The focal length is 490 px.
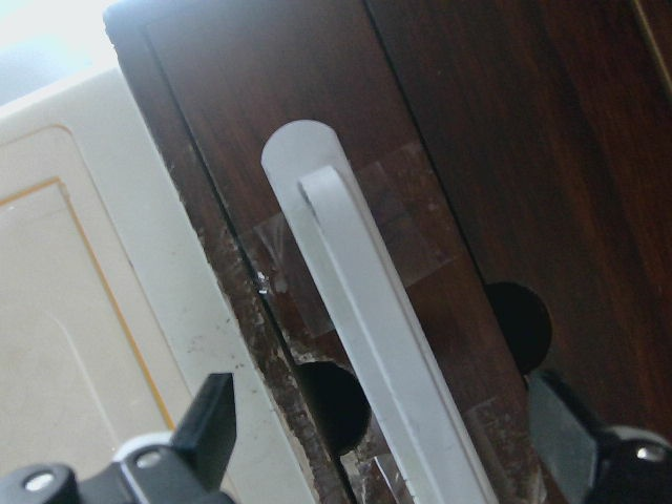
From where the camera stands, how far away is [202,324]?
0.187m

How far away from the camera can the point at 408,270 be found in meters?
0.185

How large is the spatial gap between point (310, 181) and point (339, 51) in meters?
0.059

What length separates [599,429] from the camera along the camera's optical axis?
0.103 meters

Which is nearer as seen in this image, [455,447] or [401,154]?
[455,447]

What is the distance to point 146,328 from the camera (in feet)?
0.609

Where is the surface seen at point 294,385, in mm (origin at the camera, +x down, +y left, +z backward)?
(51, 19, -183)

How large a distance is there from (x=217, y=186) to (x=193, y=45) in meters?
0.051

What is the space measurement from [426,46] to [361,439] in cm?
15.0

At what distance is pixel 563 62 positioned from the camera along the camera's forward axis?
18.6 centimetres

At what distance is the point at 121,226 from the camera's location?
18.3cm

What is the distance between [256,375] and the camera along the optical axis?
0.619 ft

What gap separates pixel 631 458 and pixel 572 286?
4.08 inches

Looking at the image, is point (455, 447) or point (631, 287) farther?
point (631, 287)

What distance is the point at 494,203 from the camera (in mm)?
187

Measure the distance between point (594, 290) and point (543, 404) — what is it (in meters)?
0.079

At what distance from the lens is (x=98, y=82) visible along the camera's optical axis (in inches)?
7.16

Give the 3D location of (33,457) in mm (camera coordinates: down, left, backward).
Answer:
(79, 118, -185)

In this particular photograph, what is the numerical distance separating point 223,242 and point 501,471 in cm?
13.8

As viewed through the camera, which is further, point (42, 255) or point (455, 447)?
point (42, 255)

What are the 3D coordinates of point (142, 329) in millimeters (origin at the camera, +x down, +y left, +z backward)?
(30, 76, -186)
